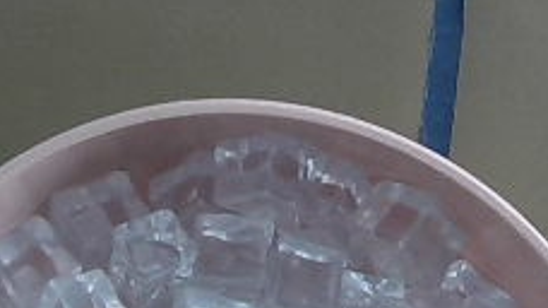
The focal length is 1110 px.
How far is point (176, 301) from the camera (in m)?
0.307
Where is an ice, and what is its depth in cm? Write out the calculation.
Pixel: (85, 212)
Endpoints: (63, 239), (139, 197)
Apparent span = sqrt((139 - 63)^2 + (239 - 197)^2) = 87 px
Real span: about 2.4 cm
Distance from the camera = focal length * real span / apparent span = 1110 * 2.4 / 87 = 30.6 cm
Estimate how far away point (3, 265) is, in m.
0.312
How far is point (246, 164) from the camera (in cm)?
31.7
